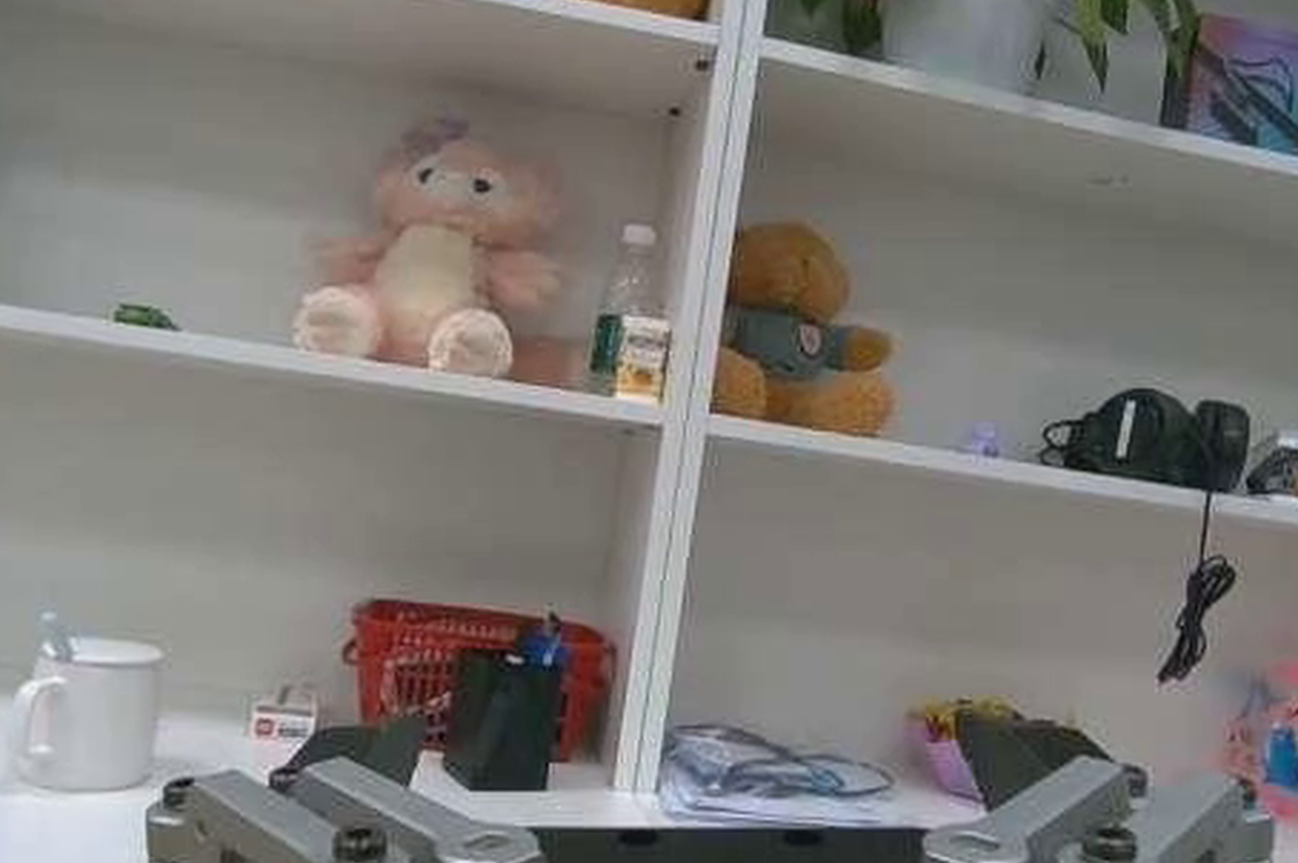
How wide does the hand have to open to take the white mug? (in mm) Just the number.
102
what is distance of the black holder to the camera
(in mm) Just the number.
943
From this vantage point, how far off is the white mug? (in mm) Just the number.
790
